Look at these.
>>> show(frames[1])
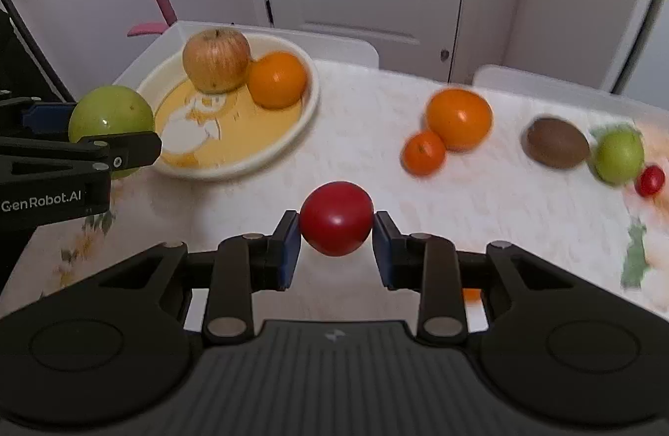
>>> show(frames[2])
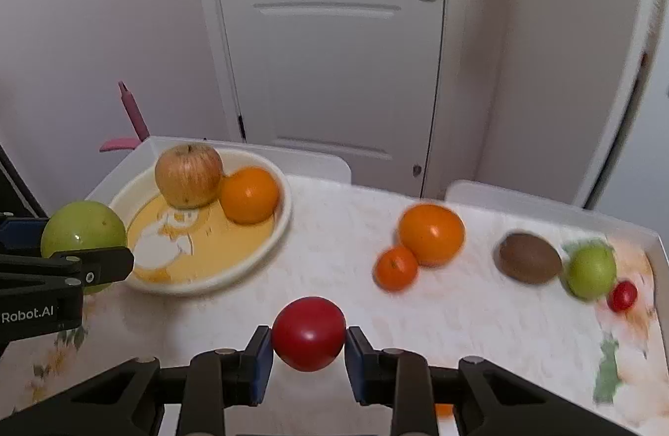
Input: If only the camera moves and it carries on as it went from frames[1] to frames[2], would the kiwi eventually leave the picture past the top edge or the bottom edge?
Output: the bottom edge
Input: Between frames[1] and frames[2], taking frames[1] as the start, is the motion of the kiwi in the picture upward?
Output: no
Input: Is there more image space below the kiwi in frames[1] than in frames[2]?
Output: yes
